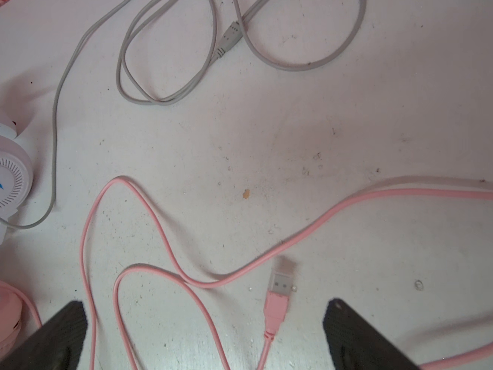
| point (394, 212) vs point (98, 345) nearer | point (394, 212) |
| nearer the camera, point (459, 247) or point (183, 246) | point (459, 247) |
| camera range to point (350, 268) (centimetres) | 20 |
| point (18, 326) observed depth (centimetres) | 26 |
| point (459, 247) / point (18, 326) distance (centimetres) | 41 |
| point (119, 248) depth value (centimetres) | 25 |
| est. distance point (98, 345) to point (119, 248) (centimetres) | 9 |
